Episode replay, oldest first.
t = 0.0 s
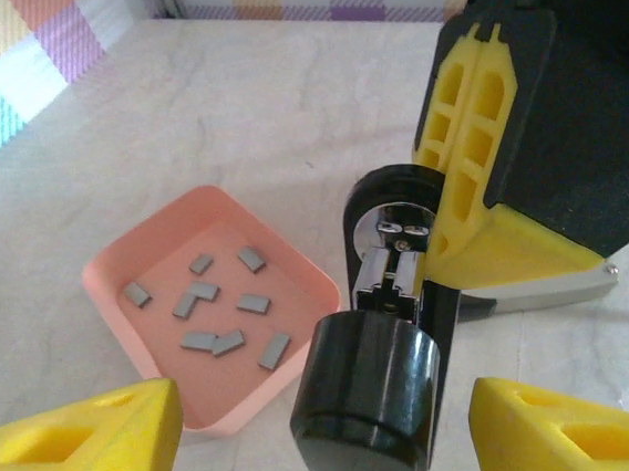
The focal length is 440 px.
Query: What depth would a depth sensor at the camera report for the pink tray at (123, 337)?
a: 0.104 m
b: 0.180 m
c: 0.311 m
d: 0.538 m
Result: c
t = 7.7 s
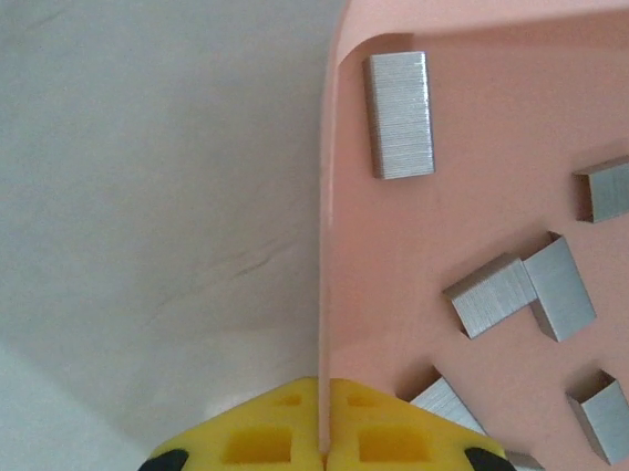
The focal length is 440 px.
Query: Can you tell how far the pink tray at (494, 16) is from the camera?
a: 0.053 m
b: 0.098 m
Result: b
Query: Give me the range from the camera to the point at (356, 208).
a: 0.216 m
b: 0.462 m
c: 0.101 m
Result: c
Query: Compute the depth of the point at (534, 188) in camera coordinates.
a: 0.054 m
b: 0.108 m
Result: b
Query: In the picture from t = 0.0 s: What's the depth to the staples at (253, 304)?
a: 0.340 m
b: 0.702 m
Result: a
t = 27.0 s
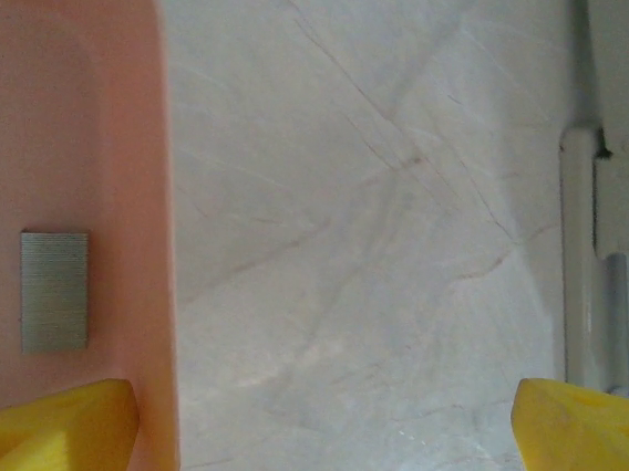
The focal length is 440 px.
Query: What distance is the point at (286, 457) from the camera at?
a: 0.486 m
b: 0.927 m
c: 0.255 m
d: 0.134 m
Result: d
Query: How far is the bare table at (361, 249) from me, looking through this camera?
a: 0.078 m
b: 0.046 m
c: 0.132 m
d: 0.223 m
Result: c
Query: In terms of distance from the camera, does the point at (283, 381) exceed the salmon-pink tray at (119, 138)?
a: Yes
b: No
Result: a
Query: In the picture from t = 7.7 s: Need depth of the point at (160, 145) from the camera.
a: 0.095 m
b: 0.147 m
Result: a
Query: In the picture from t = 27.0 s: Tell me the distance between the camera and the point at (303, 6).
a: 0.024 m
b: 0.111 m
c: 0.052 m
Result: b
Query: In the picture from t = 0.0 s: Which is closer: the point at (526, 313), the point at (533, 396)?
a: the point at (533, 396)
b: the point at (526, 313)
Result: a
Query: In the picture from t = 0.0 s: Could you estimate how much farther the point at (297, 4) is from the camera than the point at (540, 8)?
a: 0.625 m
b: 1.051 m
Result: a
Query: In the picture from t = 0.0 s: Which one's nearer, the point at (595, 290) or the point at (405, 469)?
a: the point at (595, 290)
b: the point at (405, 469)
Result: b
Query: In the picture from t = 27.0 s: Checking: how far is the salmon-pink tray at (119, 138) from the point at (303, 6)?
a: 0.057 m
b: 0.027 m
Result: a
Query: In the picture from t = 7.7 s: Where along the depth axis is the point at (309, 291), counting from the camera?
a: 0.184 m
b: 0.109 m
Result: b
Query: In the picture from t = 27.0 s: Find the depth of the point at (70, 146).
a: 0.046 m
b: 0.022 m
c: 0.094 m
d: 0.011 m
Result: c
